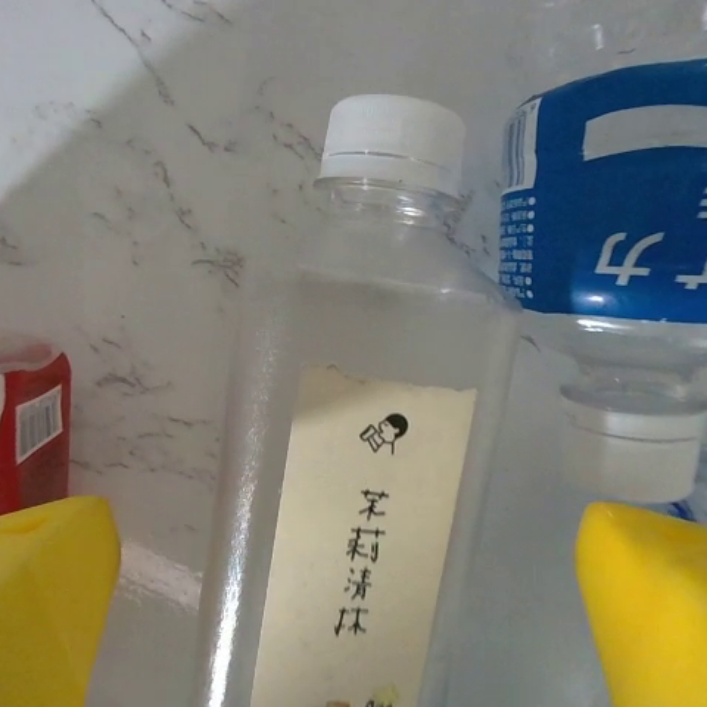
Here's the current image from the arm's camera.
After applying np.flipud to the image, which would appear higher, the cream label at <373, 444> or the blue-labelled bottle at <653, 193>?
the cream label
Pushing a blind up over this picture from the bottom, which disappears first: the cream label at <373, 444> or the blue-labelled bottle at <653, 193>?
the cream label
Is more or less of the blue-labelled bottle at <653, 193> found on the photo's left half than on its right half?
less
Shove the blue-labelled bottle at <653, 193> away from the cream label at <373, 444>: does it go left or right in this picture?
right
